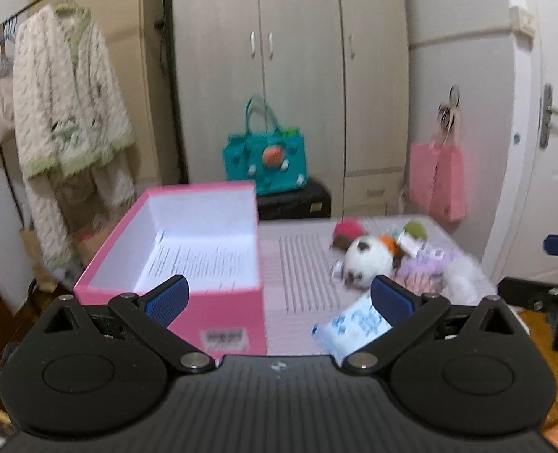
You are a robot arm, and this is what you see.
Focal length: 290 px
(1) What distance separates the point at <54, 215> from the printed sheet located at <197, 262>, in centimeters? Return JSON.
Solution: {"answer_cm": 67.5}
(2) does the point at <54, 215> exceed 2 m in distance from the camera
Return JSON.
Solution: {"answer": false}
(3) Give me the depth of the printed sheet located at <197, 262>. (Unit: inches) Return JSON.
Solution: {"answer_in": 18.0}
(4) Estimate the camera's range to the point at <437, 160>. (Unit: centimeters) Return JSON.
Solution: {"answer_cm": 94.8}
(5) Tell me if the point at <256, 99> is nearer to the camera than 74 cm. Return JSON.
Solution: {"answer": false}
